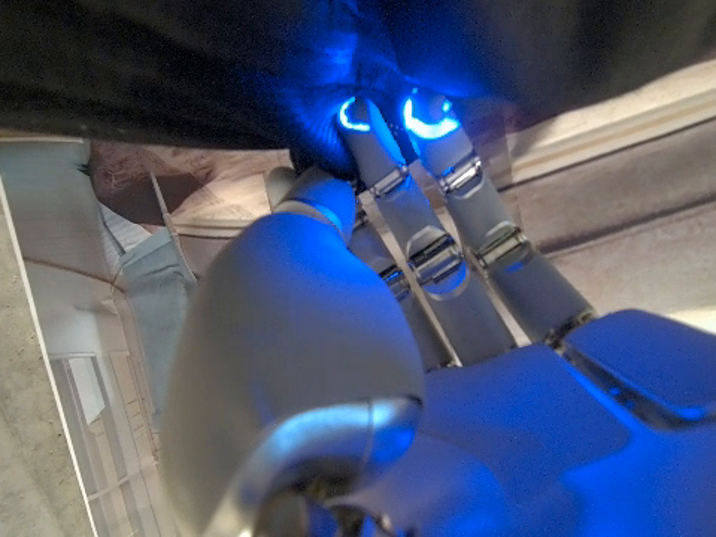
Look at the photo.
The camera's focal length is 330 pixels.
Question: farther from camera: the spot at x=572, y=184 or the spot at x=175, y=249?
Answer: spot at x=175, y=249

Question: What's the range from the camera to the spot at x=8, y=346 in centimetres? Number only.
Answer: 58.6

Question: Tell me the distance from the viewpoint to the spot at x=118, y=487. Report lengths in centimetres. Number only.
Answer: 59.9

